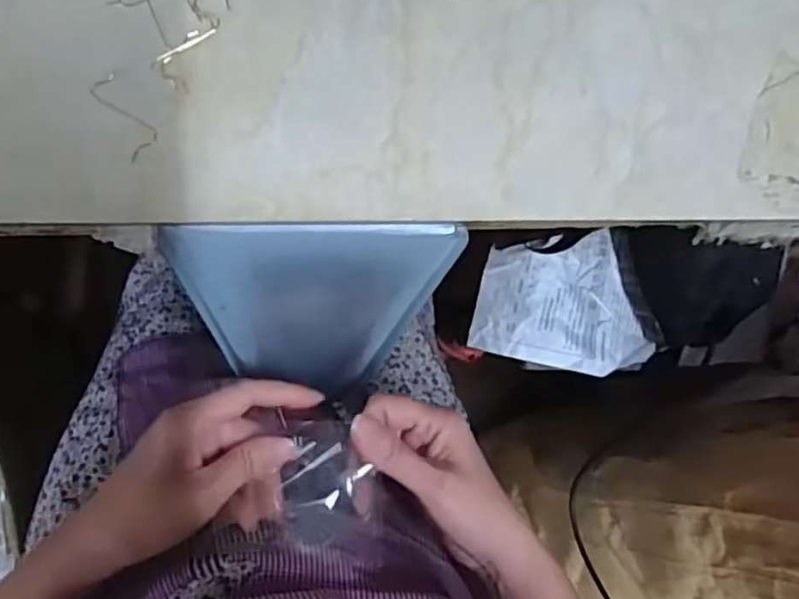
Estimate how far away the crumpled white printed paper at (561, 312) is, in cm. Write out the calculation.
Edge pixels: (467, 342), (656, 342)
Physical span ~ 17.6 cm
Span in the image = 656 - 467 = 189 px
Focal length ~ 650 px
Distance = focal length * physical span / span in the image = 650 * 17.6 / 189 = 60.5 cm
